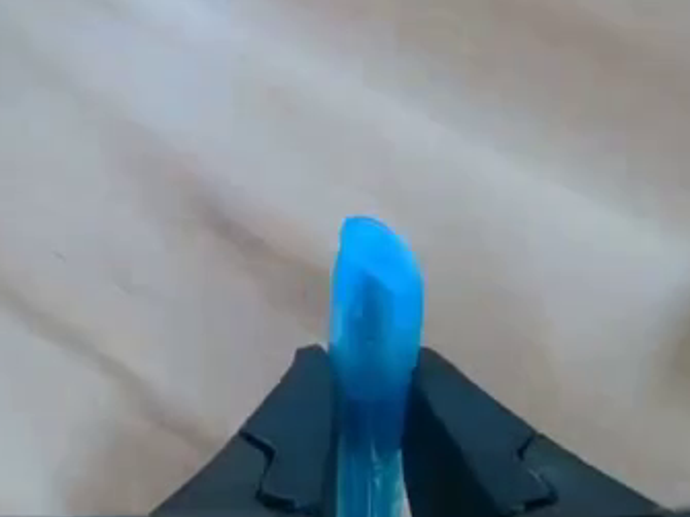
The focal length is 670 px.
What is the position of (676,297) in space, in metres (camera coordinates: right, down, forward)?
(0.068, 0.008, 0.140)

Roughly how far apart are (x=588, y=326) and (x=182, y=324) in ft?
0.289

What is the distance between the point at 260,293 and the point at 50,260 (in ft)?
0.169

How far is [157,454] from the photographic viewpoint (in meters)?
0.152

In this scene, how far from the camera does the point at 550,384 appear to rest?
143mm

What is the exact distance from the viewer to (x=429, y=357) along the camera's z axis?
102 millimetres

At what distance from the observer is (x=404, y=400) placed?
0.300 ft

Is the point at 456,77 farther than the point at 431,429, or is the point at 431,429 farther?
the point at 456,77

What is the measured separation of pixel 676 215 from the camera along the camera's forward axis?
0.140m

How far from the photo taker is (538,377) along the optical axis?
0.469ft

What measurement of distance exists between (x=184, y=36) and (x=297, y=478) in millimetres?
116

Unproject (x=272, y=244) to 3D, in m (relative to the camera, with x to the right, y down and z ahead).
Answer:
(-0.016, -0.003, 0.148)

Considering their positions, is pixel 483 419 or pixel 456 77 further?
pixel 456 77

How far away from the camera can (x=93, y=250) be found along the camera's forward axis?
0.501 feet

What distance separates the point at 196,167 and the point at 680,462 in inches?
4.75

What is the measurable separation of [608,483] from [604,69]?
0.101m

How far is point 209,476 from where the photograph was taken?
6.5cm

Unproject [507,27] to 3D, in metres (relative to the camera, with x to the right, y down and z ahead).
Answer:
(0.034, -0.049, 0.142)

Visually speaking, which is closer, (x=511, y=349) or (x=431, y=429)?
(x=431, y=429)

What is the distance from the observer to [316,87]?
14.7cm

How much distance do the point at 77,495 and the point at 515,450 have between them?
0.122 metres
